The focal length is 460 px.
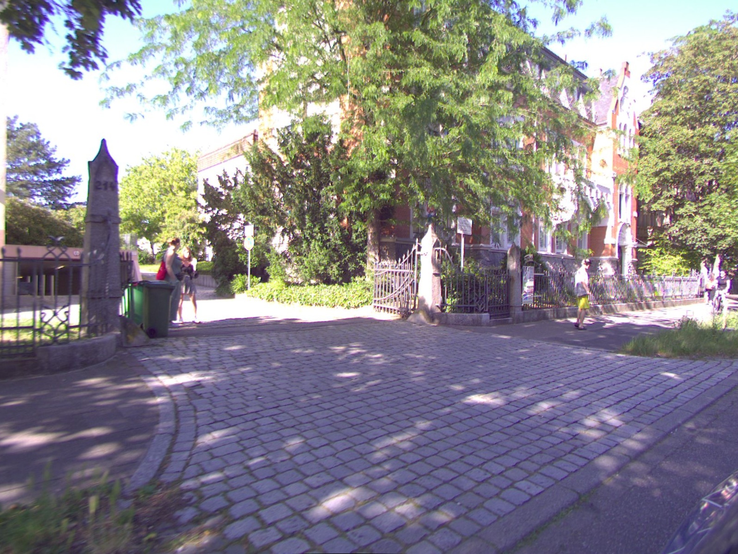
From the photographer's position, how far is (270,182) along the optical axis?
15763 mm

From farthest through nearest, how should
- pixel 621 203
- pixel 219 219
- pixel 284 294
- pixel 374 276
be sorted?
pixel 621 203, pixel 219 219, pixel 284 294, pixel 374 276

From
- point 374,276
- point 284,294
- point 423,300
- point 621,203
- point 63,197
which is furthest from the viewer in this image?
point 63,197

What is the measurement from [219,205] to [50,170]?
95.7 ft

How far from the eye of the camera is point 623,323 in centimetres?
1306

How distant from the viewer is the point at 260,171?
596 inches

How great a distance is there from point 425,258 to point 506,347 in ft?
13.0

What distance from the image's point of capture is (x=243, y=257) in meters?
19.8

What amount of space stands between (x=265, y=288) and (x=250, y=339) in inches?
401

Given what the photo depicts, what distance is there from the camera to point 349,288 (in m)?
14.6

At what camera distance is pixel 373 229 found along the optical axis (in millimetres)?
15022

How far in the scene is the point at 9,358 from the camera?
4941 millimetres

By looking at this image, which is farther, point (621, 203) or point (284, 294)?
point (621, 203)

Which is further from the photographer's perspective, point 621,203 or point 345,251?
point 621,203

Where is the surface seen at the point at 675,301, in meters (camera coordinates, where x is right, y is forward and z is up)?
(14.14, 21.87, -1.08)

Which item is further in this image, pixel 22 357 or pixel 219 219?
pixel 219 219

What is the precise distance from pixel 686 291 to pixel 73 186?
4813cm

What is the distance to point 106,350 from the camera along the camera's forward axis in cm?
585

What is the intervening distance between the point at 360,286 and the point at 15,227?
23.8 meters

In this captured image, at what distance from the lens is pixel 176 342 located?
7.02 m

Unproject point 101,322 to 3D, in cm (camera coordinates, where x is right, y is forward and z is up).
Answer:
(-384, 640, -64)

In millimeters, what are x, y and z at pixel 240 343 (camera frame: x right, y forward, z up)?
(-2070, 7265, -1027)

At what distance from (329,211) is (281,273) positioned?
3.48 m
